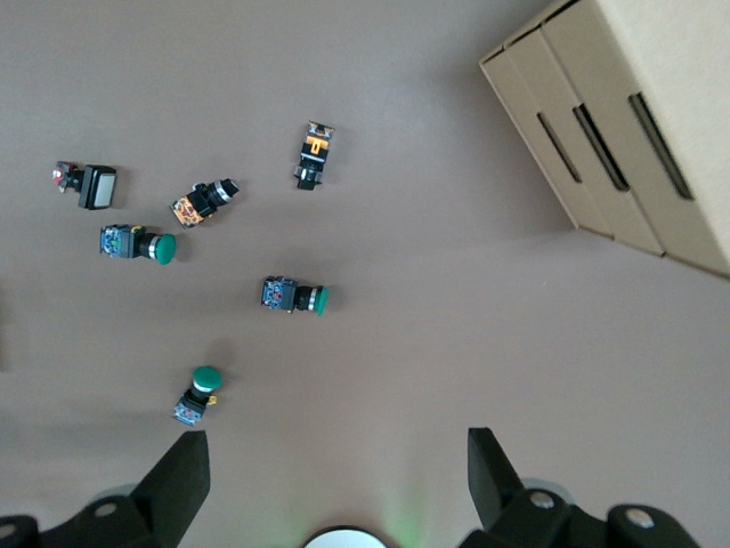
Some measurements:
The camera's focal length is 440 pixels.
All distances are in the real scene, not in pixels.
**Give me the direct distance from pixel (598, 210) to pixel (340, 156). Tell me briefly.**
Best guess: 11.6 in.

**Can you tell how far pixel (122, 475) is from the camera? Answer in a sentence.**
Pixel (122, 475) sits about 25.2 in away.

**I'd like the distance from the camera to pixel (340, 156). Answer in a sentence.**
I'd estimate 20.9 in.

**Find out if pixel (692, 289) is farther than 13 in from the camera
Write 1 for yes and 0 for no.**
1

